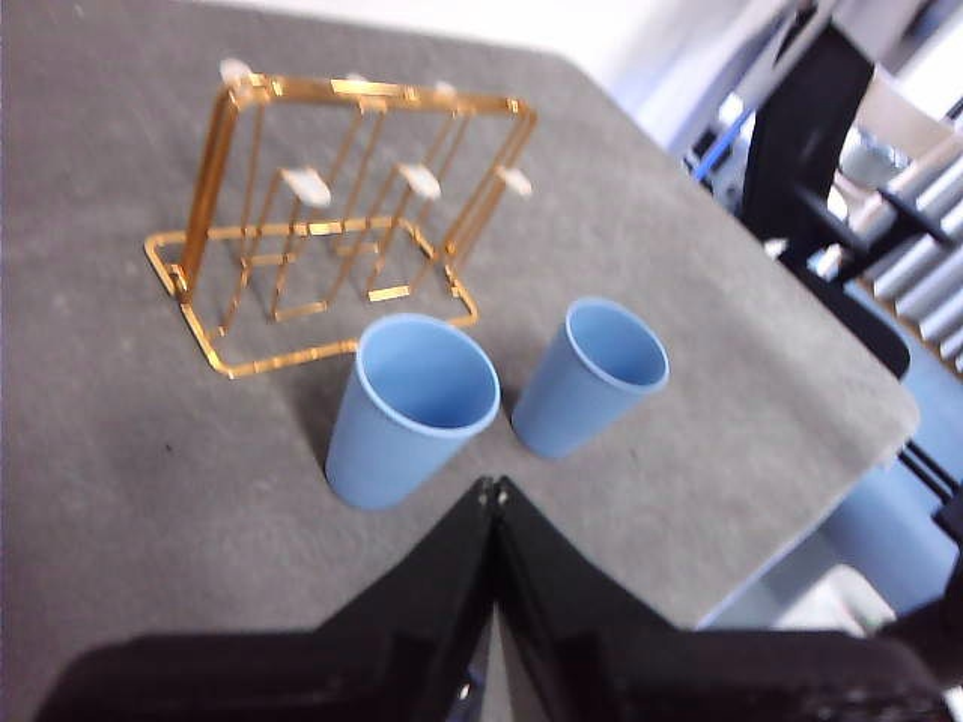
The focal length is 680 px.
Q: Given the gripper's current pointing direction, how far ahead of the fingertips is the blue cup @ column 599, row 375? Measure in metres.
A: 0.303 metres.
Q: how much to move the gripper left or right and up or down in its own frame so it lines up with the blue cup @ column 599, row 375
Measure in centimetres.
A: Right by 7.0 centimetres; down by 9.4 centimetres.
